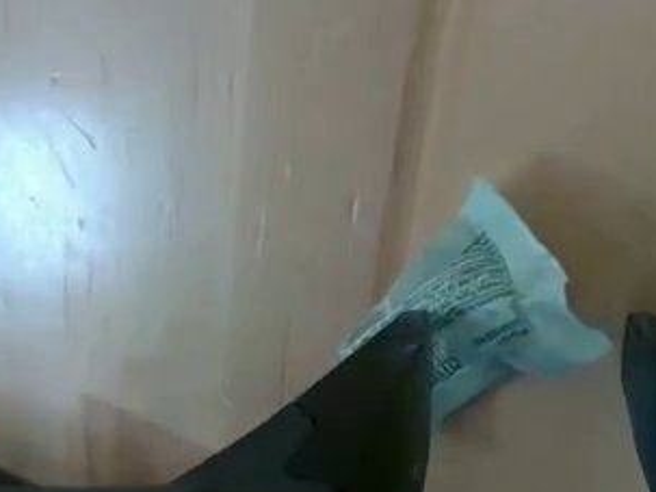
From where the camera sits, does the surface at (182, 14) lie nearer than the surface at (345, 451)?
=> nope
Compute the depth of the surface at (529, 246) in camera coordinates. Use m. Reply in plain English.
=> The distance between the lens and the surface at (529, 246) is 0.094 m.
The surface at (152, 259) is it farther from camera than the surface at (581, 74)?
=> yep
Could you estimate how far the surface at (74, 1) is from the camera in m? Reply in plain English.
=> The surface at (74, 1) appears at a camera distance of 0.137 m.
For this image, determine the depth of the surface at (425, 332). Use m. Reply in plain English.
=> The distance from the camera to the surface at (425, 332) comes out to 0.097 m.
